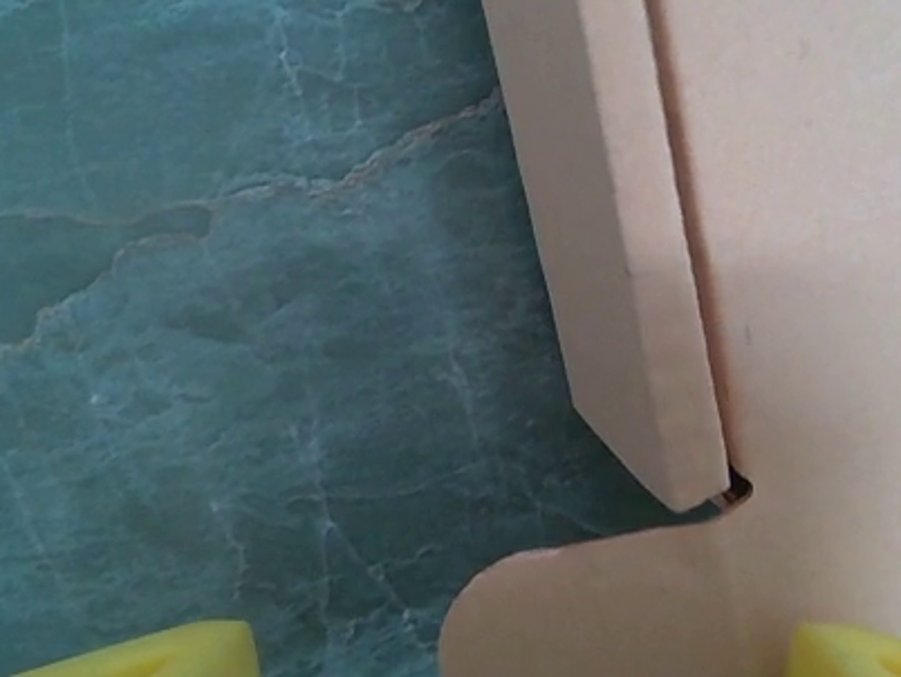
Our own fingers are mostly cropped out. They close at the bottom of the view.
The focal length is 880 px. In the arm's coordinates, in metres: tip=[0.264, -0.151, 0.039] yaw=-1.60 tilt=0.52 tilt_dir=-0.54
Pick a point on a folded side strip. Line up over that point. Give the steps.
Folded side strip: at (588, 135)
Going straight down, the gripper lands at: (517, 660)
Error right in the picture ≈ 0.007 m
Error up in the picture ≈ 0.055 m
Picture right, in the arm's axes = (cos(yaw), sin(yaw)) = (cos(-1.60), sin(-1.60)) = (-0.029, -1.000)
Picture up, in the arm's axes = (-sin(yaw), cos(yaw)) = (1.000, -0.029)
Move = error right × picture right + error up × picture up = 0.007 × (-0.029, -1.000) + 0.055 × (1.000, -0.029) = (0.055, -0.009) m
Target = tip + move = (0.264, -0.151) + (0.055, -0.009) = (0.319, -0.160) m
Distance to move = √(0.055² + (-0.009)²) = 0.056 m
Lined up before moving (within 0.02 m)? 0.056 ≥ 0.02, so no
